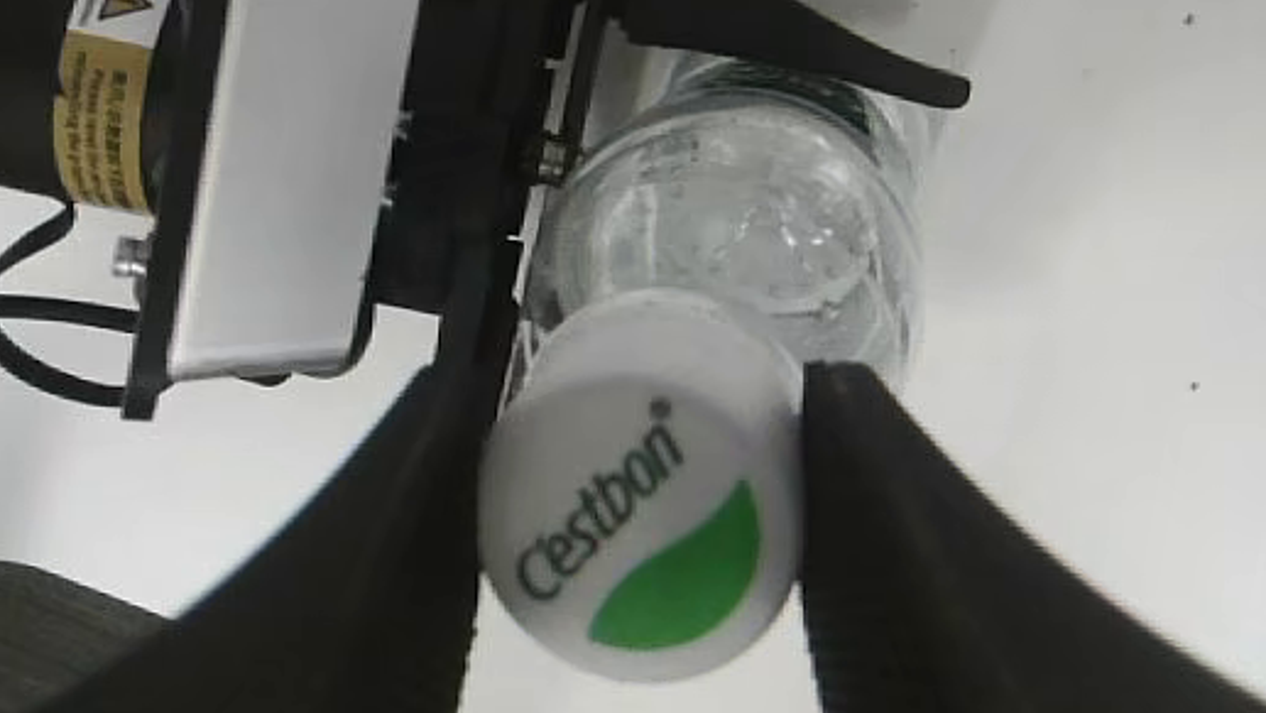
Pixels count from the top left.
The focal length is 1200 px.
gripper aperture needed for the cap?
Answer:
1.1 in.
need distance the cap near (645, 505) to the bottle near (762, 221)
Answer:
2.3 in.
